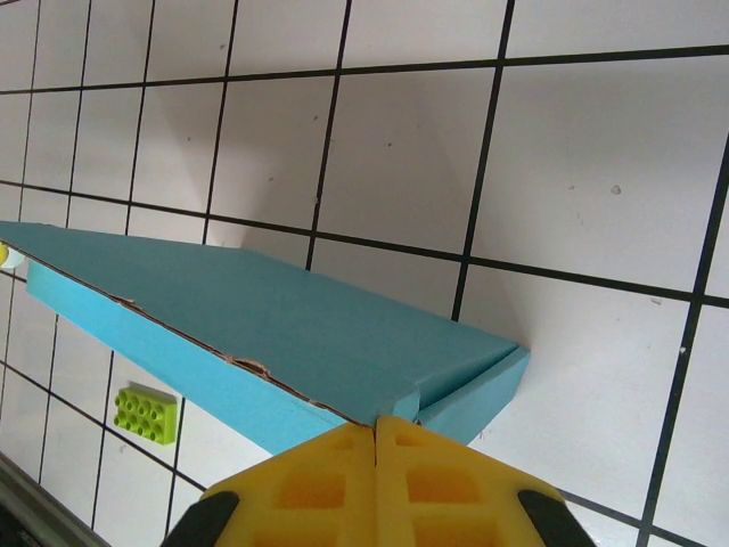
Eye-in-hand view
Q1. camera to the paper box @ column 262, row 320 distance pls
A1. Looks like 14.2 cm.

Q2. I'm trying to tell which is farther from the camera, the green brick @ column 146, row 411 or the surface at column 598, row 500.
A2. the green brick @ column 146, row 411

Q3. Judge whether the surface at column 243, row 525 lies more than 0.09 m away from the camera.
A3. No.

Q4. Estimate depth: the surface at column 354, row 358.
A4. Maybe 12.5 cm.

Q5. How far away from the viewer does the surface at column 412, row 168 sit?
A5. Looks like 24.9 cm.

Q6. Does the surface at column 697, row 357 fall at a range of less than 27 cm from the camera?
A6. Yes.

